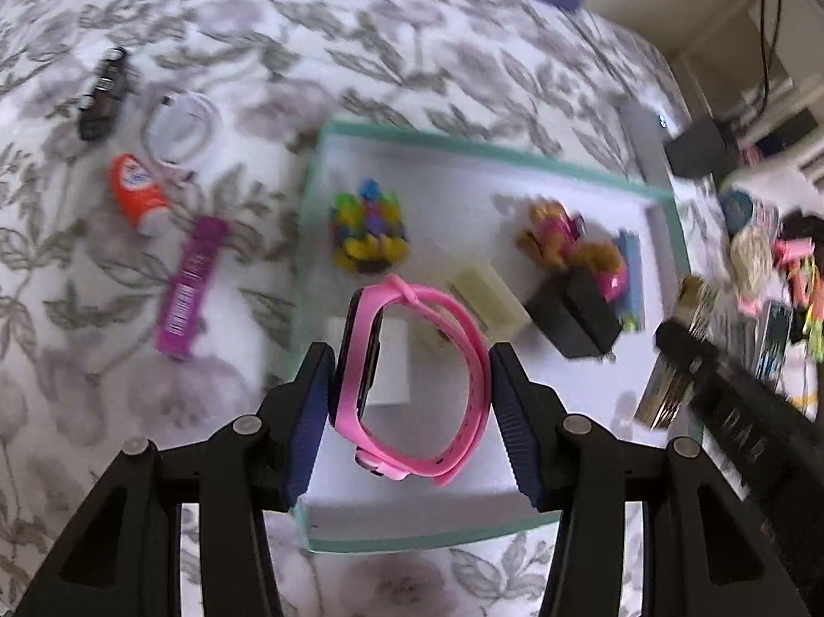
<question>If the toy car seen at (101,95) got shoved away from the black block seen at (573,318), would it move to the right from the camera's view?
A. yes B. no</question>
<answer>B. no</answer>
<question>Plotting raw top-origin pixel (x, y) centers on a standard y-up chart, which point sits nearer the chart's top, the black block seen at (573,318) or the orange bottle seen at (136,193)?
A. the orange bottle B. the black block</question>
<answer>B. the black block</answer>
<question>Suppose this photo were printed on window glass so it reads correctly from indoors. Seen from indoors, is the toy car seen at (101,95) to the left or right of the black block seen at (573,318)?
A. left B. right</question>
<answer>A. left</answer>
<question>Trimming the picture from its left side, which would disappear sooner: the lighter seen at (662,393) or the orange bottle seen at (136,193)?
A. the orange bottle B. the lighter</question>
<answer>A. the orange bottle</answer>
